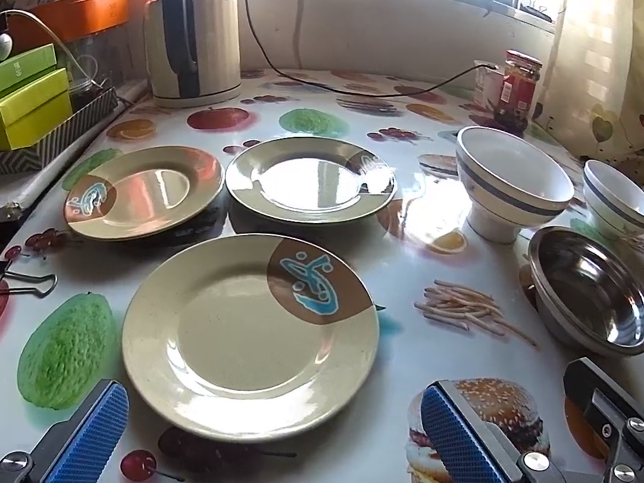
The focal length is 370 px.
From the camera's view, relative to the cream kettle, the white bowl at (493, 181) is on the right.
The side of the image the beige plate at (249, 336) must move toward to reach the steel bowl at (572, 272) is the right.
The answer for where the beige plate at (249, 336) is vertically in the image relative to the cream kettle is down.
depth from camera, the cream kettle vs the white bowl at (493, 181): farther
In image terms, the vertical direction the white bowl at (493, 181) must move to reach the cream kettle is up.
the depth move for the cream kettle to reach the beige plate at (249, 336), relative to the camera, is closer
